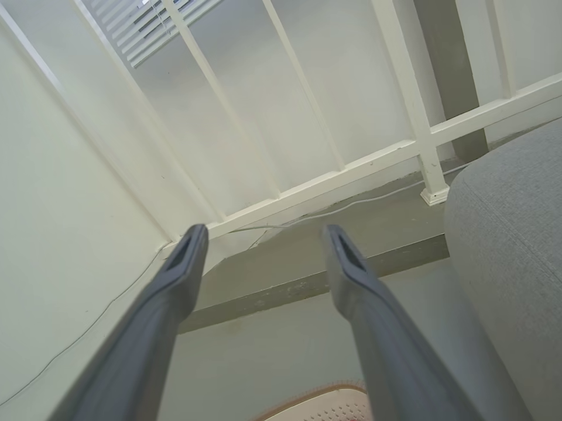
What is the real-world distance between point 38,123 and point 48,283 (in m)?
0.44

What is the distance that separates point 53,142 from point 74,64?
22.7cm

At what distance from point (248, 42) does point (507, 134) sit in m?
0.78

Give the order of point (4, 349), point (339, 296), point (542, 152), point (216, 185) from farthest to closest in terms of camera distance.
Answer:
point (216, 185)
point (4, 349)
point (542, 152)
point (339, 296)

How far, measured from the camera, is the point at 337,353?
0.62 meters

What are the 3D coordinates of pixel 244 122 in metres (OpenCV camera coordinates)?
(-0.118, -0.291, 0.944)

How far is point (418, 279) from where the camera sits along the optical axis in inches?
26.75

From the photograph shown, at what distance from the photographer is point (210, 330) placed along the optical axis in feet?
2.83

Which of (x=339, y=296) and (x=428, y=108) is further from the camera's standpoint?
(x=428, y=108)

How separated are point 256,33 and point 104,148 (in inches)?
21.65

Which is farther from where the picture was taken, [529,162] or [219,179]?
[219,179]

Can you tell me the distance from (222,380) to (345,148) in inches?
30.08

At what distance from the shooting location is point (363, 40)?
2.657 feet

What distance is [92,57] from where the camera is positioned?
2.485 feet

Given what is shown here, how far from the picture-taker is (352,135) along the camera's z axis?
941mm

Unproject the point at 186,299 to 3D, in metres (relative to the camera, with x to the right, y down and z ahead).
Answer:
(-0.027, 0.026, 0.081)

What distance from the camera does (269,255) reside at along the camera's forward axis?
0.93 meters

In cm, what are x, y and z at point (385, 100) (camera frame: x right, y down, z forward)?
(31.2, -32.8, 88.5)

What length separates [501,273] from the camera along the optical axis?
0.31m

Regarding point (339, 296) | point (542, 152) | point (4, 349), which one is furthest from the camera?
point (4, 349)

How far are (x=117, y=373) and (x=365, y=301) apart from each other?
59mm

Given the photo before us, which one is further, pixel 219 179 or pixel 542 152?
pixel 219 179

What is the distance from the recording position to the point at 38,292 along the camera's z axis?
2.400ft
